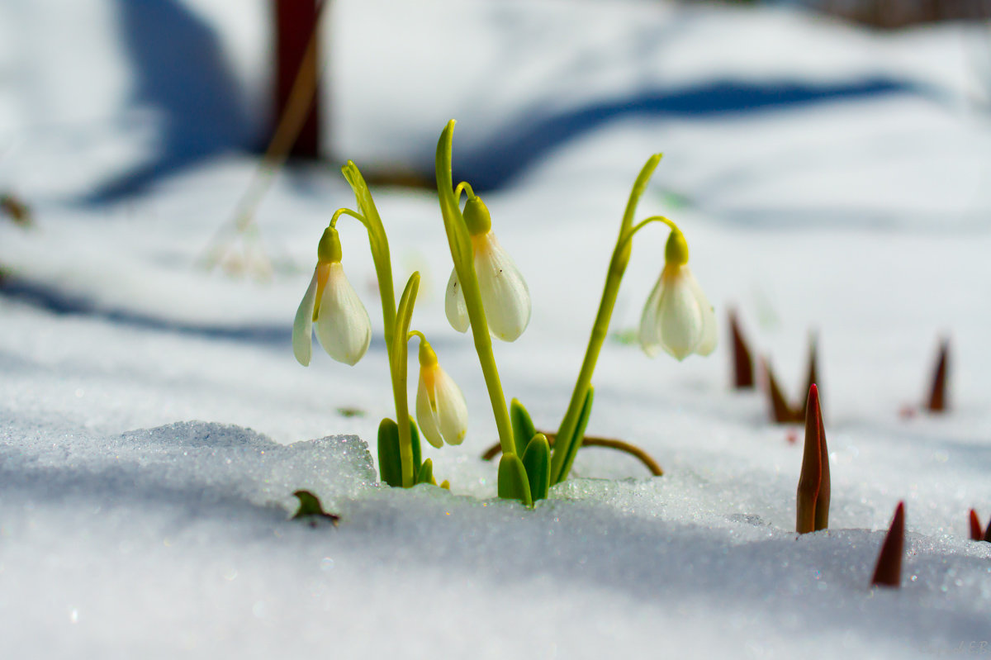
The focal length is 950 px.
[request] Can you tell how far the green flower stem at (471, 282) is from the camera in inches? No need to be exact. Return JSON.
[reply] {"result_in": 7}
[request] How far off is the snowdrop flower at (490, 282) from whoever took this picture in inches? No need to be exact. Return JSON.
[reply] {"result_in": 7}
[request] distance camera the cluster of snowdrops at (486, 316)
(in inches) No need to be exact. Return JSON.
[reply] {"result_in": 7}
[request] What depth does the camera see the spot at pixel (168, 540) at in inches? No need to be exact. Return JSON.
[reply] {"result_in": 7}
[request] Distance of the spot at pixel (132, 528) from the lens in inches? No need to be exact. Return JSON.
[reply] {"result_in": 7}
